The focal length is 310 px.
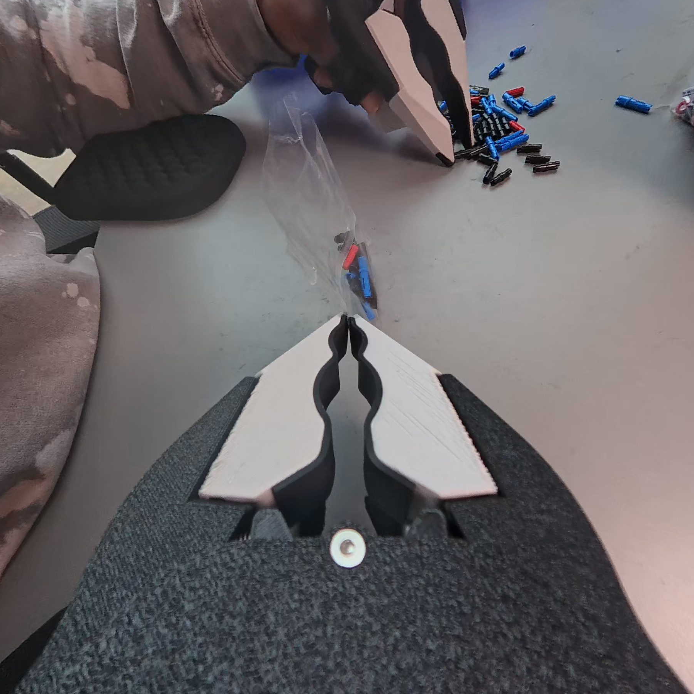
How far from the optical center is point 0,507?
0.164 metres

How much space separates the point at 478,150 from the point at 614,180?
94mm

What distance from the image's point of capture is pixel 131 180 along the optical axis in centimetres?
27.6

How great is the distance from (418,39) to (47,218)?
39.9 cm

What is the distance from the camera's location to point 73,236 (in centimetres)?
29.6

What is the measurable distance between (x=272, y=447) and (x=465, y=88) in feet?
0.898

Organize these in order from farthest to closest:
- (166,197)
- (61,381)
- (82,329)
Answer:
(166,197)
(82,329)
(61,381)

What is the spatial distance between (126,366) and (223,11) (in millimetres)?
268

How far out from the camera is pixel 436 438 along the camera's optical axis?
76mm

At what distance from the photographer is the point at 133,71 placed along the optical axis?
0.266 metres

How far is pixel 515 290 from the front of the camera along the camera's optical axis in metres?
0.186

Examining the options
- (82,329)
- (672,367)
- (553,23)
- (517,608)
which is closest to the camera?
(517,608)

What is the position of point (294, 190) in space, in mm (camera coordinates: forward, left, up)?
(238, 39, 119)

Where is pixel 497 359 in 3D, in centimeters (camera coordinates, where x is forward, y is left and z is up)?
(16.9, -8.3, -0.7)

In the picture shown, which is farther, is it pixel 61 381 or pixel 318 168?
pixel 318 168

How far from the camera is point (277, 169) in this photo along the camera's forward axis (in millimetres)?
281

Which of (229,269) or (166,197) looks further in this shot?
(166,197)

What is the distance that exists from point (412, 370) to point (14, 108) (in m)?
0.417

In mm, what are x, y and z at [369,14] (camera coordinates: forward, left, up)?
(189, -14, 201)

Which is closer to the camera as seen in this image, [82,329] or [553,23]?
[82,329]

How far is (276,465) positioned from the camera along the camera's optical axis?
7.0cm

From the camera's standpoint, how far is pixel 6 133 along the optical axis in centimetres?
28.8

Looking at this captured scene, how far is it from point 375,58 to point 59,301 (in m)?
0.256
